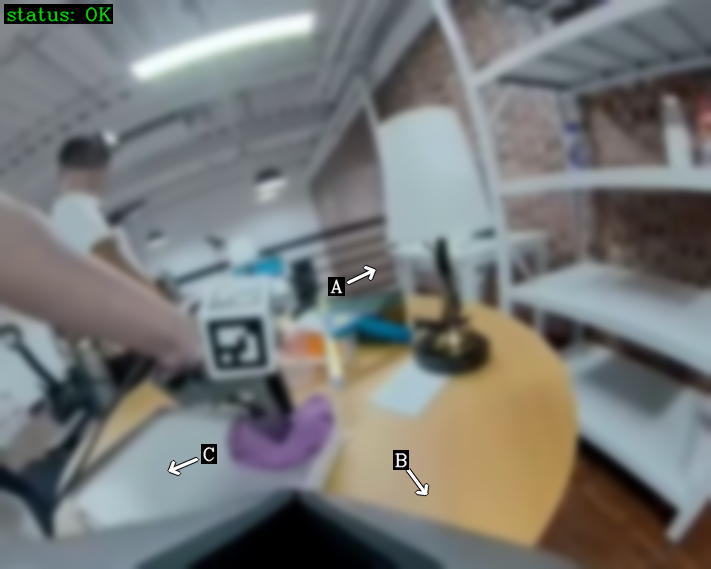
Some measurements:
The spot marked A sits 3.58 meters from the camera.
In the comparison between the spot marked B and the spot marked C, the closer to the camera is the spot marked B.
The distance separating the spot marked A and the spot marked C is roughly 3.35 meters.
